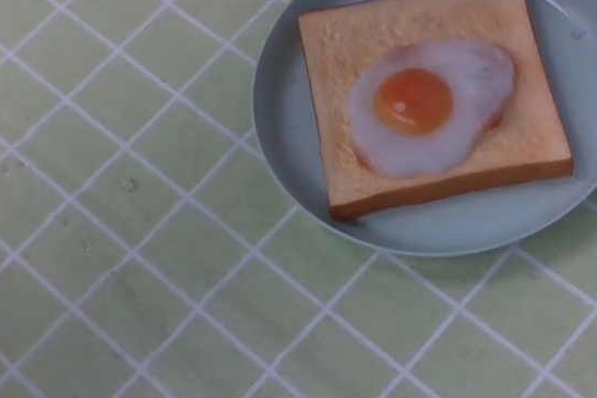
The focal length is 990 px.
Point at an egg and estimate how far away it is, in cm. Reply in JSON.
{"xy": [427, 95], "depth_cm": 47.8}
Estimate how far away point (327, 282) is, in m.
0.47
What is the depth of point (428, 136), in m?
0.47
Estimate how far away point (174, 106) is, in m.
0.53
